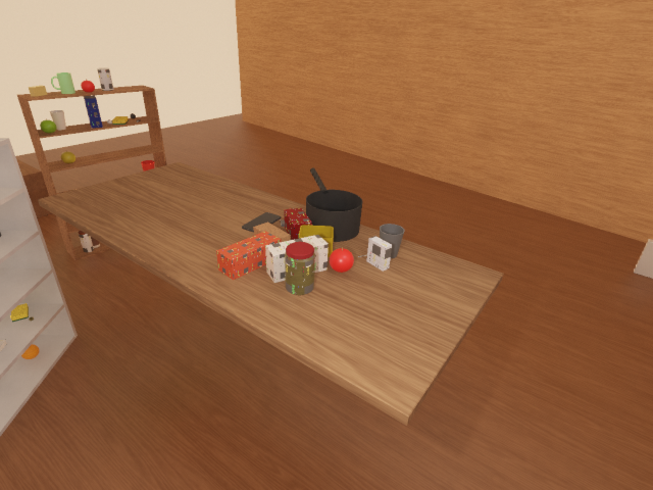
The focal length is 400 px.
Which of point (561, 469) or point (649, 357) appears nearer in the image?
point (561, 469)

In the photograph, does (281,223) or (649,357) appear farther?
(649,357)

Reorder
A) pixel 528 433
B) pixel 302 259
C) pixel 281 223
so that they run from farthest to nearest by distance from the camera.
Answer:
pixel 528 433, pixel 281 223, pixel 302 259

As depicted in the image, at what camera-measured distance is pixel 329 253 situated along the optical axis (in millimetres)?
1294

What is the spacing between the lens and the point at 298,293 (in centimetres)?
110.6

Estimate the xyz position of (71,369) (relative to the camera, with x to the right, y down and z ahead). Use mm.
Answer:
(-1148, 559, 1820)

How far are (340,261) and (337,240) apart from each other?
0.707 ft

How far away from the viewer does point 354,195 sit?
1.48 m

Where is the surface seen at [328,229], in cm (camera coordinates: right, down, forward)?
(0.5, -5.3, 134.9)

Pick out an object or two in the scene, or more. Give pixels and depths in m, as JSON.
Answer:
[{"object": "phone", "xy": [260, 219], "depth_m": 1.503}, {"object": "jar", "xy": [299, 267], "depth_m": 1.066}, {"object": "box", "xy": [295, 222], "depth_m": 1.354}, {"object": "pot", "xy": [335, 202], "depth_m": 1.528}]

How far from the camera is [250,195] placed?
1.73 m

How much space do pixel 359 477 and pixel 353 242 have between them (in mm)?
837

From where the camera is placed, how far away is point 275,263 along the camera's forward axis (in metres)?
1.14

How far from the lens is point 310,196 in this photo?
4.803ft

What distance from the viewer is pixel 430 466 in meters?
1.48

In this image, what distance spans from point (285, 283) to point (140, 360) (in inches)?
44.93

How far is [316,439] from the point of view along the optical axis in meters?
1.56

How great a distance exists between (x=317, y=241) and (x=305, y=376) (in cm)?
88.0
